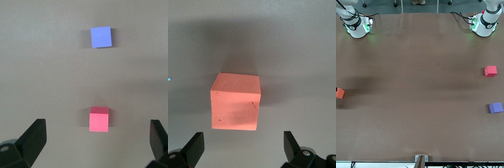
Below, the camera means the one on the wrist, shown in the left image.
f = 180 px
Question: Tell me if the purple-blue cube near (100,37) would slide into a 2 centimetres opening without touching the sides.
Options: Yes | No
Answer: No

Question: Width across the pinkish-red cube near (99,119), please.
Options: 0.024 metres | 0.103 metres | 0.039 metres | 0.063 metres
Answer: 0.063 metres

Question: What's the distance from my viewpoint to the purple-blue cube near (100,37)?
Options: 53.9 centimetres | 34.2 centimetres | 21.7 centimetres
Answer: 53.9 centimetres

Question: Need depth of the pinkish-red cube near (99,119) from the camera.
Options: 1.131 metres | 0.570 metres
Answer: 0.570 metres

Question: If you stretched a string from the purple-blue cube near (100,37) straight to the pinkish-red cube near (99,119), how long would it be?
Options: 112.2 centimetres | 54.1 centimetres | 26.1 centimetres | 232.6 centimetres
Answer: 26.1 centimetres

